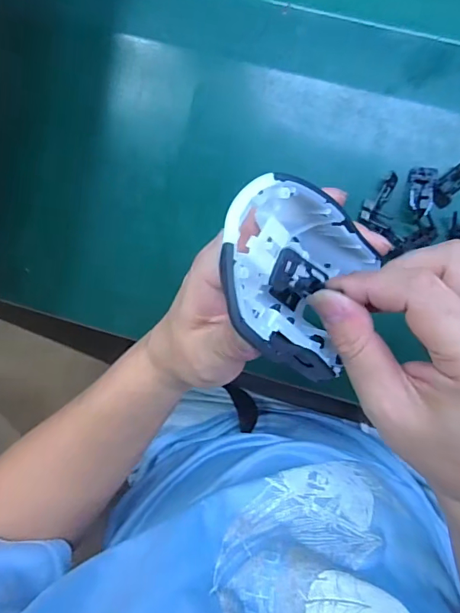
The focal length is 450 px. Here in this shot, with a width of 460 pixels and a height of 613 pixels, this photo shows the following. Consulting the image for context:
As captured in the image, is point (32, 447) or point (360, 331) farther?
point (32, 447)

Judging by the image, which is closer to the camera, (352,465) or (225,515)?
(225,515)

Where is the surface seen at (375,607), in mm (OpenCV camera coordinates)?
(84, 173, 266)

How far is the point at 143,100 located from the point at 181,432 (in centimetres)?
32.9

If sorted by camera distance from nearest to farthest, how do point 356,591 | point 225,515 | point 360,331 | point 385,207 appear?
point 360,331
point 356,591
point 225,515
point 385,207

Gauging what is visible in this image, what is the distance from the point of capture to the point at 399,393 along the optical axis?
0.213 meters

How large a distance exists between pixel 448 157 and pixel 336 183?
0.089 metres

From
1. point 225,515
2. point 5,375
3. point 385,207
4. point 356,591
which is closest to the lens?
point 356,591

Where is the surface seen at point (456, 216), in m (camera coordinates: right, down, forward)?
(0.179, -0.072, 0.350)

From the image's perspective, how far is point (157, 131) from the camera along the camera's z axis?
38.6 cm

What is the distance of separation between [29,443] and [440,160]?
379 millimetres

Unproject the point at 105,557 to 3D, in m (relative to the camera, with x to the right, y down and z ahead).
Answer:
(-0.079, 0.159, 0.296)

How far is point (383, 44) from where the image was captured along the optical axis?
0.346 meters

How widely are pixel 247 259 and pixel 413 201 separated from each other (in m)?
0.213

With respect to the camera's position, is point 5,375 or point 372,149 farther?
point 5,375

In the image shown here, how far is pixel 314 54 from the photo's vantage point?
35.9 cm

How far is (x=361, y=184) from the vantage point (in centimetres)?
36.7

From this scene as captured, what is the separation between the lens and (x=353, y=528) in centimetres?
34.5

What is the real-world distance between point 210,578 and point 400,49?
0.401m

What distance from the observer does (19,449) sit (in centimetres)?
32.9

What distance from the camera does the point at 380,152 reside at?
0.362 metres

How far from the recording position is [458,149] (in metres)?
0.353

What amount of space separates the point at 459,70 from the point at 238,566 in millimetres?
401
